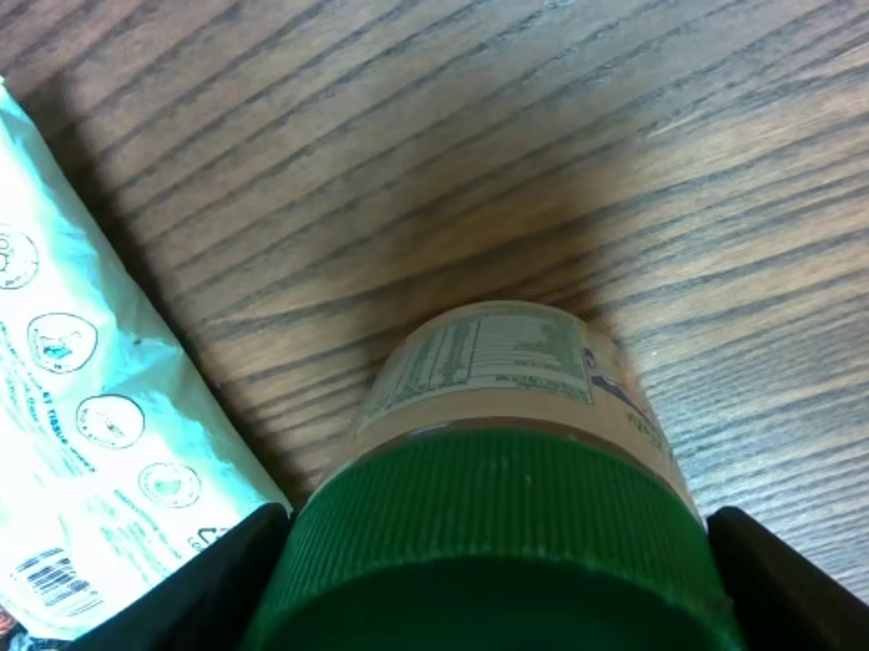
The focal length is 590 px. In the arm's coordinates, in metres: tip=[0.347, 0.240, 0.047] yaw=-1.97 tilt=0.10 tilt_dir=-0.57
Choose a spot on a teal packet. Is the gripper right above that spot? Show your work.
Teal packet: pixel (105, 472)
Where the gripper would land: (513, 393)
Error right in the image: about -0.088 m
Error up in the image: about -0.008 m
Image right, in the arm's axes = (cos(yaw), sin(yaw)) = (cos(-1.97), sin(-1.97)) = (-0.389, -0.921)
Image up, in the arm's axes = (-sin(yaw), cos(yaw)) = (0.921, -0.389)
Move = error right * image right + error up * image up = -0.088 * (-0.389, -0.921) + (-0.008) * (0.921, -0.389) = (0.027, 0.084) m
Goal = tip + move = (0.347, 0.240) + (0.027, 0.084) = (0.374, 0.324) m
Length of the move = sqrt(0.027^2 + 0.084^2) = 0.088 m
Lined up (within 0.02 m)? 0.088 >= 0.02, so no
